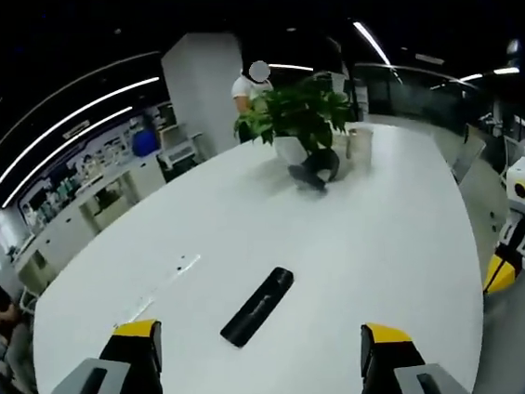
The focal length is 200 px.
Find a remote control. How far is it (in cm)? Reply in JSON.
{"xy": [257, 308], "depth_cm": 27.4}
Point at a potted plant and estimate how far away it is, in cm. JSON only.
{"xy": [298, 113], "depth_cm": 48.7}
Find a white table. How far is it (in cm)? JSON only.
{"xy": [393, 239], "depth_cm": 32.2}
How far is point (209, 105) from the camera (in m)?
2.003
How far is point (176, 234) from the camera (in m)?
0.485
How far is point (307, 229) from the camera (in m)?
0.398
